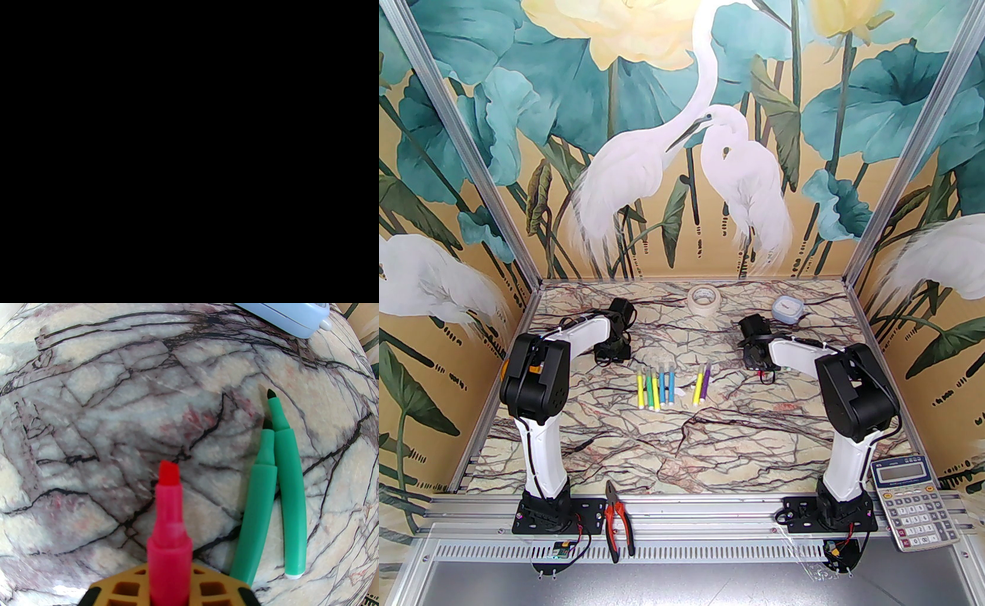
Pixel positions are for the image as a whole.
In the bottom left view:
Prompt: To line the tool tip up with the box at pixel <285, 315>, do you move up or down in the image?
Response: Move up in the image.

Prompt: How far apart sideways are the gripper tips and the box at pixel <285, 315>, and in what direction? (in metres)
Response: Best guess: 0.077 meters to the right.

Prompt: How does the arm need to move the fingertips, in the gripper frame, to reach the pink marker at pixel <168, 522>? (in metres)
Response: Go 0.003 meters to the left, 0.041 meters up and 0.015 meters back.

